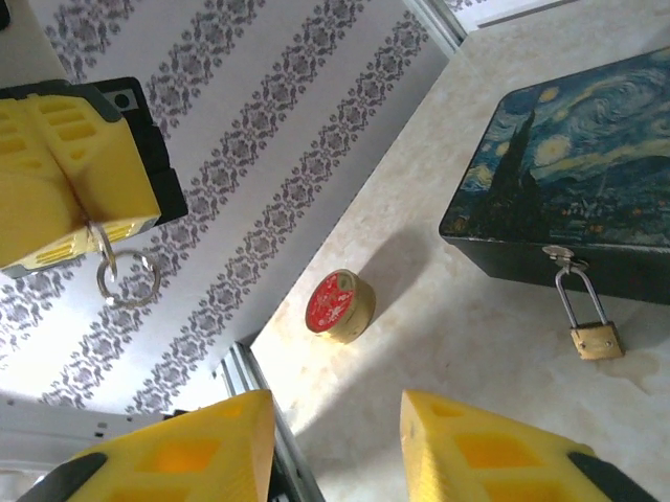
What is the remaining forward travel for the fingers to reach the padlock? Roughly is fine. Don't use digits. Eighteen centimetres.
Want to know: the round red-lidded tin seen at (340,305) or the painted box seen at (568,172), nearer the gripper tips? The painted box.
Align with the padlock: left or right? Right.
